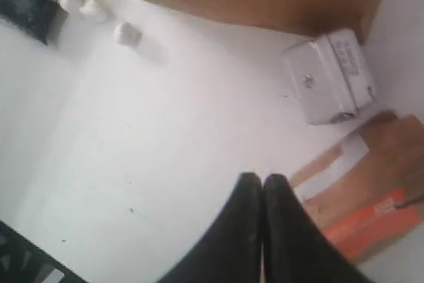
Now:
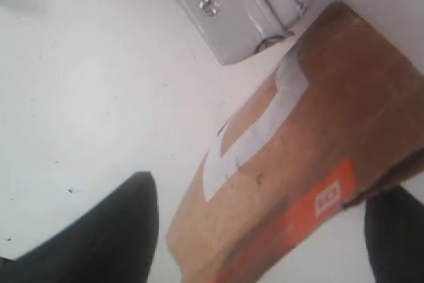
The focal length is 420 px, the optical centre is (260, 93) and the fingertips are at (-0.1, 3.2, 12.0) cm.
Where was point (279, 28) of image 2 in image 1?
[354, 108]
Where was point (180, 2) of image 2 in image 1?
[289, 74]
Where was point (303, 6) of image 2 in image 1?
[373, 98]
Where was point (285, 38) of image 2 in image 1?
[354, 117]
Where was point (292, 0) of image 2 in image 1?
[367, 92]
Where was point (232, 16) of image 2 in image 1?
[323, 92]
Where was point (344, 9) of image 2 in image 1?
[394, 115]
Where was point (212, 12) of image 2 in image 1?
[310, 86]
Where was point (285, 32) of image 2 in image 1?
[356, 113]
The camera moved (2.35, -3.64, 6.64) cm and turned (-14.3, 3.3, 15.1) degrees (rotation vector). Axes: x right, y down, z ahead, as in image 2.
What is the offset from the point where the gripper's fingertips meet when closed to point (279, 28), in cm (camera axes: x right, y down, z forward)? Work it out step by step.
In image 1: (354, 108)
Lens distortion: small
Corrected for the turn = (354, 108) rotated by (14.3, -3.3, -15.1) degrees = (318, -19)
Disparity in y = -19 - 28 = -47 px
Pixels from centre = -19 - 93 = -112 px
Depth = (focal length · move down - pixels from centre · move ahead) / disparity = (420 · (-3.64) - (-112) · 6.64) / (-47) = (-1528.8 - (-743.68)) / (-47) = -785.12 / (-47) = 16.7 cm
Right of the camera = (x - centre x) · depth / focal length = (279 - 260) · 16.7 / 420 = 0.8 cm
Down from the camera = (y - centre y) · depth / focal length = (28 - 93) · 16.7 / 420 = -2.6 cm
Offset = (right, down, depth) - fingertips = (0.8, -2.6, 16.7) - (-0.1, 3.2, 12.0) = (0.9, -5.8, 4.7) cm
Between the fingers? no
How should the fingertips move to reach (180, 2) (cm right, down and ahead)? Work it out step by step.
In image 1: (289, 74)
Lens distortion: small
Corrected for the turn = (289, 74) rotated by (14.3, -3.3, -15.1) degrees = (245, -37)
Disparity in x = 245 - 180 = 65 px
Pixels from centre = 245 - 260 = -15 px
Depth = (focal length · move right - pixels from centre · move ahead) / disparity = (420 · 2.35 - (-15) · 6.64) / 65 = (987 - (-99.6)) / 65 = 1086.6 / 65 = 16.7 cm
Right of the camera = (x - centre x) · depth / focal length = (180 - 260) · 16.7 / 420 = -3.2 cm
Down from the camera = (y - centre y) · depth / focal length = (2 - 93) · 16.7 / 420 = -3.6 cm
Offset = (right, down, depth) - fingertips = (-3.2, -3.6, 16.7) - (-0.1, 3.2, 12.0) = (-3.1, -6.8, 4.7) cm
Between the fingers? no
